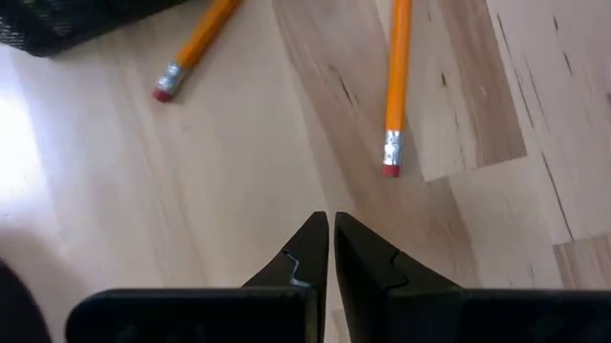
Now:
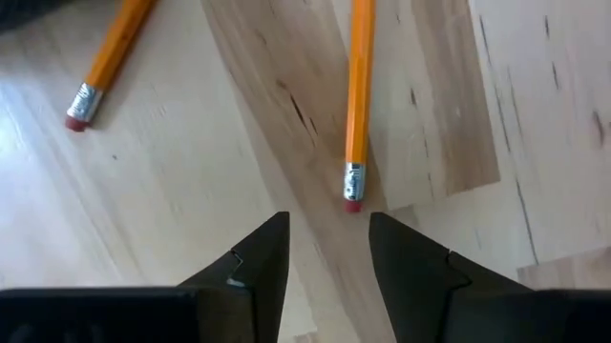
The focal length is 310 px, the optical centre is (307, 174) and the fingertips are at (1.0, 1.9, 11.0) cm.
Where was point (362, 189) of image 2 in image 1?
[401, 156]
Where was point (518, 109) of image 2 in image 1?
[537, 87]
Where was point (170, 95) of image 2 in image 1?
[240, 78]
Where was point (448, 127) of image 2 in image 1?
[475, 103]
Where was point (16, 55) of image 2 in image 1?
[122, 45]
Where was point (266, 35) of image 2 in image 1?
[322, 30]
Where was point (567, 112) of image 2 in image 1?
[582, 93]
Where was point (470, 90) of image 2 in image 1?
[492, 71]
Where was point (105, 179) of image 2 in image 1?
[174, 146]
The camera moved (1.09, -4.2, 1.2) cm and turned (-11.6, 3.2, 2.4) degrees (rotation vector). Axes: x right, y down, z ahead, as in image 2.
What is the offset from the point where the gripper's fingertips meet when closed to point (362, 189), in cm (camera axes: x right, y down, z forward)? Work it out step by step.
In image 1: (401, 156)
Lens distortion: small
With the camera's turn undone = (401, 156) rotated by (11.6, -3.2, -2.4) degrees = (383, 88)
Disparity in y = 88 - 189 = -101 px
Pixels from centre = 88 - 174 = -86 px
Depth = (focal length · move down - pixels from centre · move ahead) / disparity = (310 · (-4.2) - (-86) · 1.2) / (-101) = (-1302 - (-103.2)) / (-101) = -1198.8 / (-101) = 11.9 cm
Right of the camera = (x - centre x) · depth / focal length = (362 - 307) · 11.9 / 310 = 2.1 cm
Down from the camera = (y - centre y) · depth / focal length = (189 - 174) · 11.9 / 310 = 0.6 cm
Offset = (right, down, depth) - fingertips = (2.1, 0.6, 11.9) - (1.0, 1.9, 11.0) = (1.1, -1.3, 0.9) cm
Would the fingertips close on that exact spot? maybe
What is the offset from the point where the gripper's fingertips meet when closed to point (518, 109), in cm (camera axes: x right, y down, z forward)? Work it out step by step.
In image 1: (537, 87)
Lens distortion: small
With the camera's turn undone = (537, 87) rotated by (11.6, -3.2, -2.4) degrees = (524, 9)
Disparity in y = 9 - 109 = -100 px
Pixels from centre = 9 - 174 = -165 px
Depth = (focal length · move down - pixels from centre · move ahead) / disparity = (310 · (-4.2) - (-165) · 1.2) / (-100) = (-1302 - (-198)) / (-100) = -1104 / (-100) = 11.0 cm
Right of the camera = (x - centre x) · depth / focal length = (518 - 307) · 11.0 / 310 = 7.5 cm
Down from the camera = (y - centre y) · depth / focal length = (109 - 174) · 11.0 / 310 = -2.3 cm
Offset = (right, down, depth) - fingertips = (7.5, -2.3, 11.0) - (1.0, 1.9, 11.0) = (6.5, -4.2, 0.0) cm
Would the fingertips close on that exact spot? no
